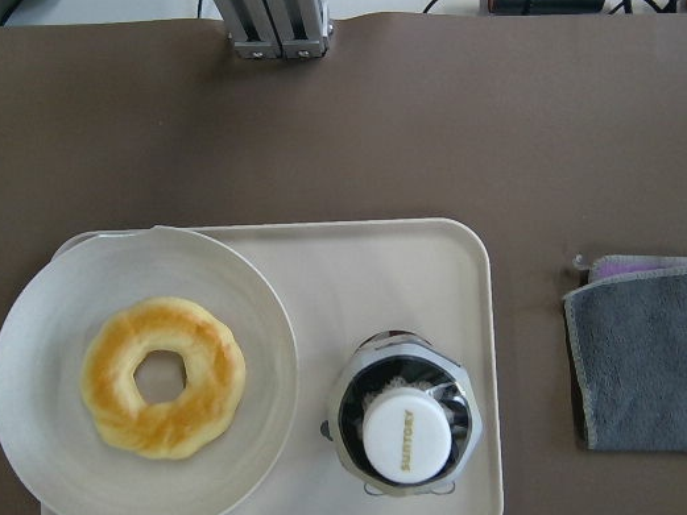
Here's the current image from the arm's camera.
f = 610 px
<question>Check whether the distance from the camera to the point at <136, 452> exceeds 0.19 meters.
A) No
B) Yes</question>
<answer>B</answer>
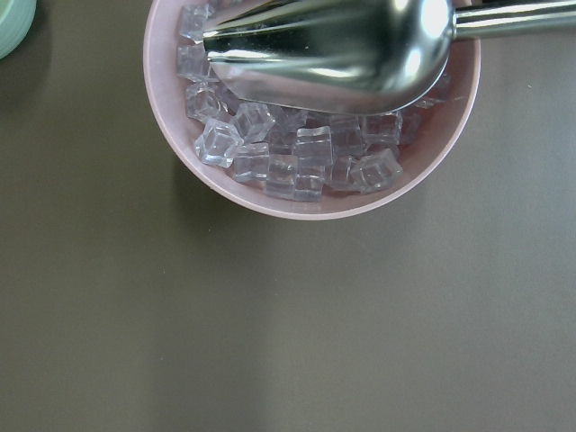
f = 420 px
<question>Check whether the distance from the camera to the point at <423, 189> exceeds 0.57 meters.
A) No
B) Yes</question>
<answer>A</answer>
